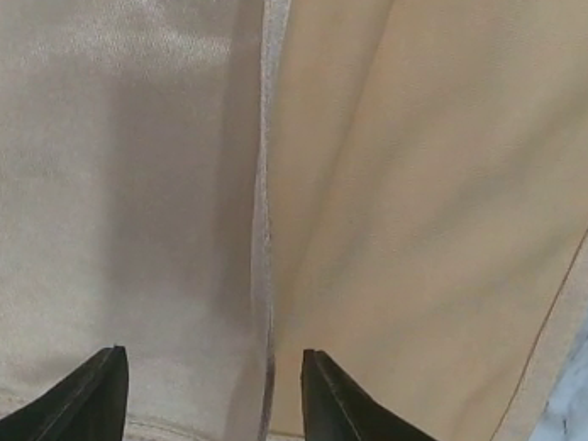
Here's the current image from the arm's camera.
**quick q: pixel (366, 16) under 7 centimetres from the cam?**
no

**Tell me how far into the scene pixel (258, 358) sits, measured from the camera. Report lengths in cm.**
about 18.0 centimetres

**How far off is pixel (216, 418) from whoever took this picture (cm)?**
about 18.8 centimetres

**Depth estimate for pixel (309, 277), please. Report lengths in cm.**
about 17.6 centimetres

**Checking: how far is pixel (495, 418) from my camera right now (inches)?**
about 7.9 inches

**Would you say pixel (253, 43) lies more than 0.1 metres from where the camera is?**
yes

